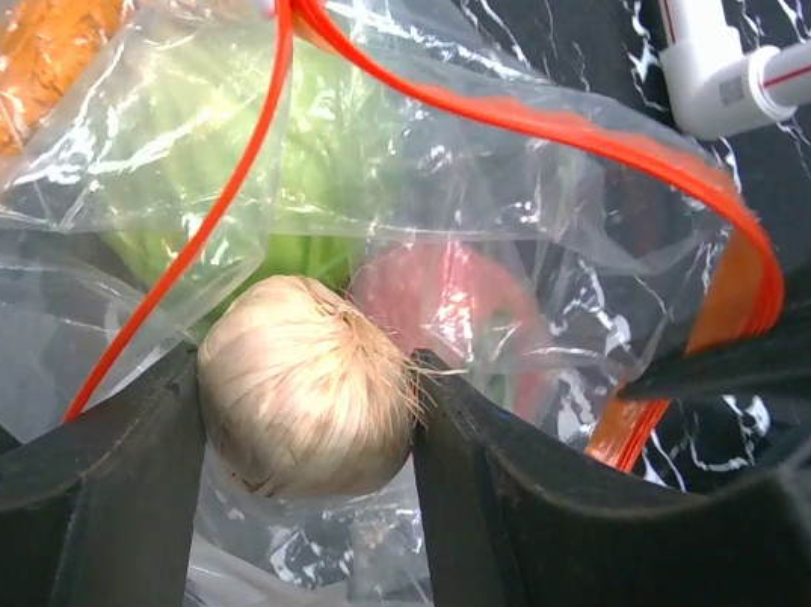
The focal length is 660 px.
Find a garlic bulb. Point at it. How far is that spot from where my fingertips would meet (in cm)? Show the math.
Where the fingertips would meet: pixel (307, 362), depth: about 14.9 cm
Garlic bulb: pixel (308, 391), depth: about 11.6 cm
Forward = object depth - fingertip depth = 11.6 - 14.9 = -3.3 cm
Right of the fingertips: about 0.1 cm
Down from the fingertips: about 0.1 cm
Straight-line distance = sqrt(forward^2 + right^2 + down^2) = sqrt((-3.3)^2 + 0.1^2 + 0.1^2) = 3.3 cm
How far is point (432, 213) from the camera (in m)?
0.184
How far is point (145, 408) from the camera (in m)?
0.103
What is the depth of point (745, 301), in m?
0.131
